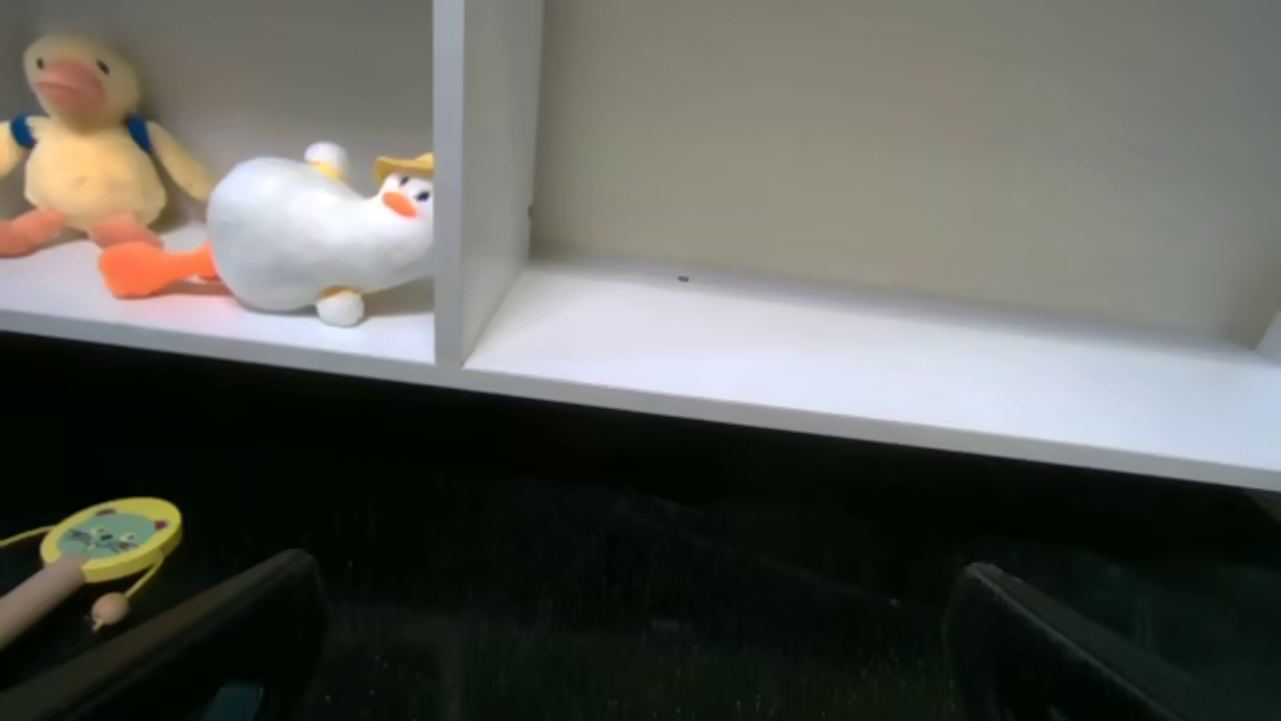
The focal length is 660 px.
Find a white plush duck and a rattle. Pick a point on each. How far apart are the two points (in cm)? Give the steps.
White plush duck: pixel (313, 247), depth ≈ 32.1 cm
Rattle: pixel (113, 541), depth ≈ 30.7 cm
Gap across the image ≈ 16.7 cm
Depth gap = 32.1 - 30.7 = 1.4 cm
Distance = √(gap across the image² + depth gap²) = √(16.7² + 1.4²) = 16.8 cm
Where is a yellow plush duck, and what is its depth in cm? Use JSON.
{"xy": [95, 189], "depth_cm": 37.5}
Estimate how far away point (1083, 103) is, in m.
0.425
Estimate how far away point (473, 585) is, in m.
0.316
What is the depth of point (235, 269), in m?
0.328
